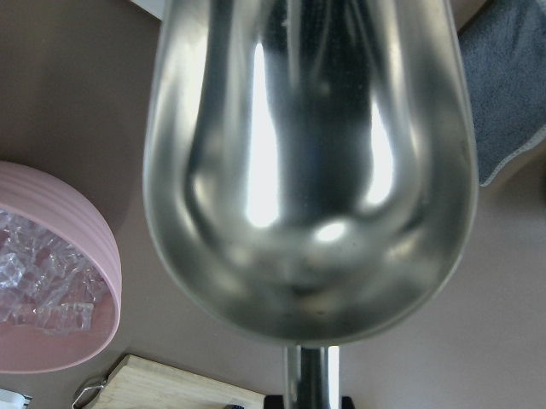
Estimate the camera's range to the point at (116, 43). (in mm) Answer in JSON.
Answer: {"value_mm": 278}
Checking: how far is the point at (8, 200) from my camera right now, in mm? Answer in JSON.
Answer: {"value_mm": 247}
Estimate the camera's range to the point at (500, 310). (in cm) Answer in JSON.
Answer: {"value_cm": 48.9}
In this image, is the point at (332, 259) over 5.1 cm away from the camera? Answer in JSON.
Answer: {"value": true}
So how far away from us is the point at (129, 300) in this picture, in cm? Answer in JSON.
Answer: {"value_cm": 44.0}
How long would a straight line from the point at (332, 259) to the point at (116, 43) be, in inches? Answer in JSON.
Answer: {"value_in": 9.8}
